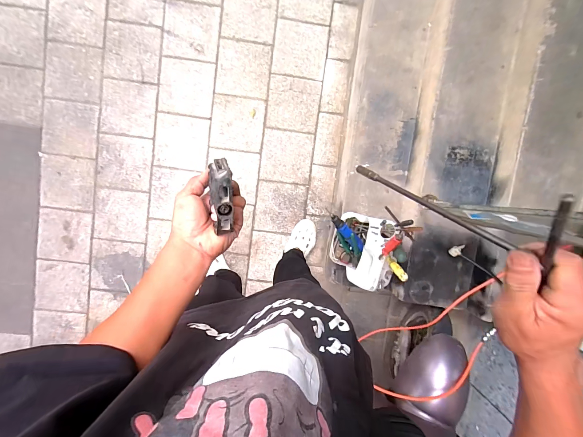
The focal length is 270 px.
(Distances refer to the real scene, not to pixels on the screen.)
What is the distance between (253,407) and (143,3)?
1597 millimetres

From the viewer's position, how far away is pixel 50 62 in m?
1.19

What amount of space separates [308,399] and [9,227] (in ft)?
5.38

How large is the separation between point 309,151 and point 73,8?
47.21 inches

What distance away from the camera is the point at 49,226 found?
4.055 feet

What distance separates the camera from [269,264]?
4.384 ft

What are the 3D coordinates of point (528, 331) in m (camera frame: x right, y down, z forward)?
(0.237, 0.113, 0.269)

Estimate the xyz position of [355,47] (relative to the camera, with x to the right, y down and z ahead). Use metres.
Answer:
(0.293, -0.779, 1.229)

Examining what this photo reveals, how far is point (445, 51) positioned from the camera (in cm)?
97.2

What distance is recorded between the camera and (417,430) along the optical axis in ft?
0.92

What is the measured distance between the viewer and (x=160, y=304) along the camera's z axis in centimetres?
33.8

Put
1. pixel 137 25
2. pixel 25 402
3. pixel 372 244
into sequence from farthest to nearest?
1. pixel 137 25
2. pixel 372 244
3. pixel 25 402

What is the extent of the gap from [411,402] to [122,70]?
176.7 cm

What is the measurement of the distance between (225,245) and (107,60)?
1322 mm

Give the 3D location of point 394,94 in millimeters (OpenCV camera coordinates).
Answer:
(421, -505, 1100)

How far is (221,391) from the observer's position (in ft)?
0.72

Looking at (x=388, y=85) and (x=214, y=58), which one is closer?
(x=388, y=85)

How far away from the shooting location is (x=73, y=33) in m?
1.19

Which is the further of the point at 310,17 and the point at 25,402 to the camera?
the point at 310,17

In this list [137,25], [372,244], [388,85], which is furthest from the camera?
[137,25]

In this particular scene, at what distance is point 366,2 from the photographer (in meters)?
1.13

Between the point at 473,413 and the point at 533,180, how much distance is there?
1.08 metres

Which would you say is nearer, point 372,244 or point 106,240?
point 372,244
